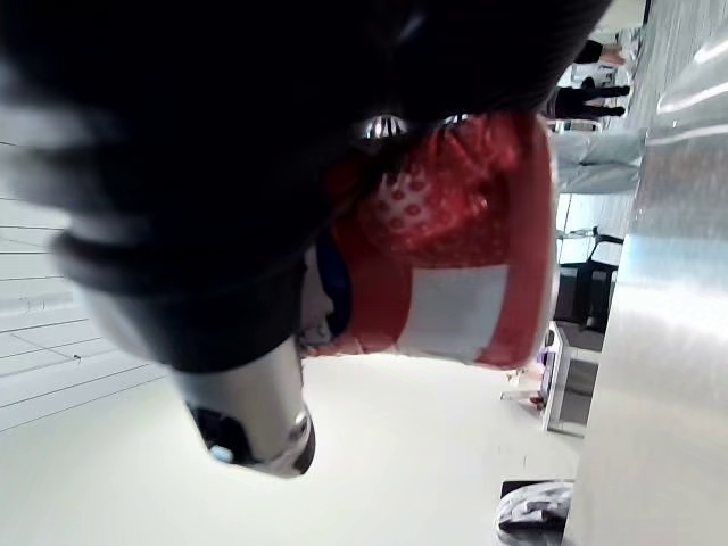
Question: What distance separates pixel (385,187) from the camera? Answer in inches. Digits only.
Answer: 3.6

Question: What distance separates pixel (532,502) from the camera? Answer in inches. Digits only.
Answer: 41.9

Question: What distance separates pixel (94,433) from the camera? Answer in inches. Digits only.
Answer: 60.6

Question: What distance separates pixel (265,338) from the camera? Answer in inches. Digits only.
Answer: 2.9

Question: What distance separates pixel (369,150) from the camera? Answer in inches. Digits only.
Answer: 3.7

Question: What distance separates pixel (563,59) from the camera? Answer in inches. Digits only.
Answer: 2.9

